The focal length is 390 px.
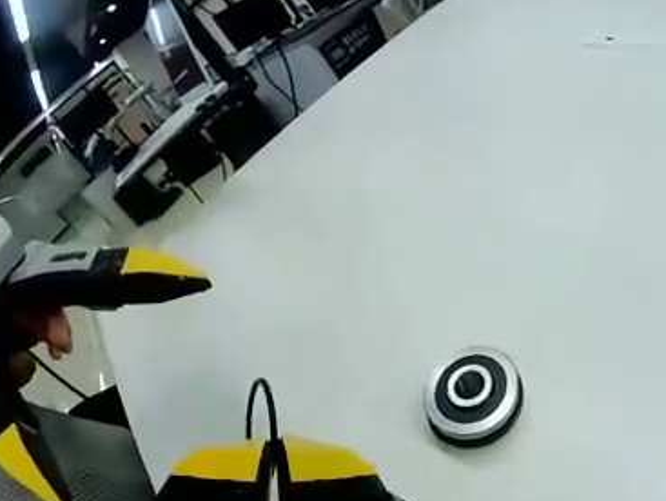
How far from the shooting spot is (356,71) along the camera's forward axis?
68.5cm

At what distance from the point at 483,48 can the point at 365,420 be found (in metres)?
0.50

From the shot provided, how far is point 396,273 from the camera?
0.25 metres

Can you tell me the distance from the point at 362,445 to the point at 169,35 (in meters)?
0.79

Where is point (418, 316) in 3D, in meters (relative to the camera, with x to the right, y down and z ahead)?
(0.049, 0.037, 0.213)

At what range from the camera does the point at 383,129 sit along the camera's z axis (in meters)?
0.42

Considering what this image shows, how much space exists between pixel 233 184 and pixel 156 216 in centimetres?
300.3

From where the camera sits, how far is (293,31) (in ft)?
7.39

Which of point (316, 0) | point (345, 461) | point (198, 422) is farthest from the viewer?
point (316, 0)

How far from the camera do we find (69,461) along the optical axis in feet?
0.62

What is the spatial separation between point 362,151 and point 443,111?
10.0 centimetres

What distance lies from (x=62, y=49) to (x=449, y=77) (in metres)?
4.65

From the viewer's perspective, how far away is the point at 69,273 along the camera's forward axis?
6.83 inches

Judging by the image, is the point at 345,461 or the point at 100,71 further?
the point at 100,71

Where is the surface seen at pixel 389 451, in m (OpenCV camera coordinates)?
(0.029, 0.091, 0.160)

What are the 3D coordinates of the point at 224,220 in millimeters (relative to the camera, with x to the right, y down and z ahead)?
(-135, -38, 467)

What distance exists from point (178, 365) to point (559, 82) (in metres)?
0.44

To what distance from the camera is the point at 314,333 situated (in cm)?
24.3

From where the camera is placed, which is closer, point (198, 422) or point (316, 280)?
point (198, 422)

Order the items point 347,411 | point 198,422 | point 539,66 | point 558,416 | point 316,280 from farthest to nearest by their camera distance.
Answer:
1. point 539,66
2. point 316,280
3. point 198,422
4. point 347,411
5. point 558,416

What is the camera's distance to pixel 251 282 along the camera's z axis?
0.33 metres

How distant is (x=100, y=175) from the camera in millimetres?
3064

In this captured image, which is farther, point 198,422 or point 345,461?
point 198,422
